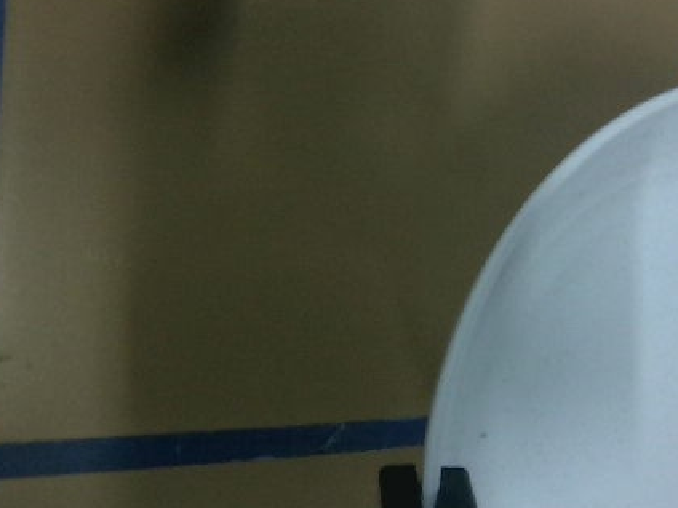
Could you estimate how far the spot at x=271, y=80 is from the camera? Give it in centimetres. 21.4 cm
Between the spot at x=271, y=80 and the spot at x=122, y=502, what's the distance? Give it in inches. 5.0 in
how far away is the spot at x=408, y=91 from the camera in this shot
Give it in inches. 9.1 in
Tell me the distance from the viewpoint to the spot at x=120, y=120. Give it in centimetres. 20.0 cm
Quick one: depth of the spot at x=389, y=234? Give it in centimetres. 23.5 cm
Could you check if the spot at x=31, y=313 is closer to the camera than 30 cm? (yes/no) Yes
